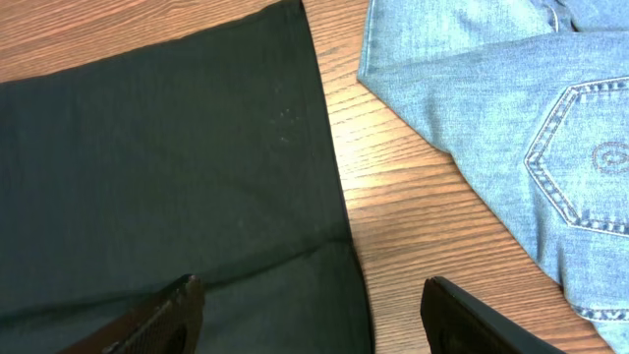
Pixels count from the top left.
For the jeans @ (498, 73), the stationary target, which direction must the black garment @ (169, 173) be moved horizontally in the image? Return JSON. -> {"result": "right"}
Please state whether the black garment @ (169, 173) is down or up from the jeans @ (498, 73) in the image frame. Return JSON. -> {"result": "down"}
